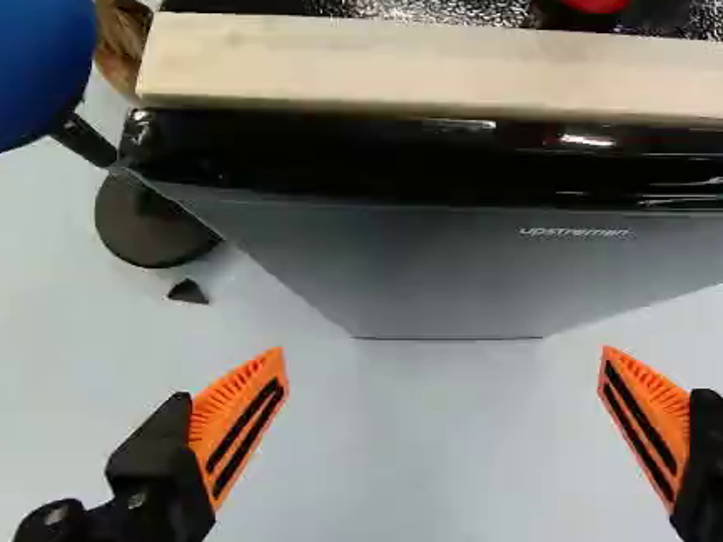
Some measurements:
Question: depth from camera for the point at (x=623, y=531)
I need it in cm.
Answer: About 77.9 cm.

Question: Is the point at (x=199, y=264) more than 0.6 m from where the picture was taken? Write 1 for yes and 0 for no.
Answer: 1

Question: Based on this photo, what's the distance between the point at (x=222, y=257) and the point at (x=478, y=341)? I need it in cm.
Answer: About 65.5 cm.

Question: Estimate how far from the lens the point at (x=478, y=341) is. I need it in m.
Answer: About 0.929 m.

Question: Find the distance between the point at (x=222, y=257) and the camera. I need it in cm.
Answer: About 105.8 cm.

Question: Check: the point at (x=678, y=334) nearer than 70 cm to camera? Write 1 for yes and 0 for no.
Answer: 0

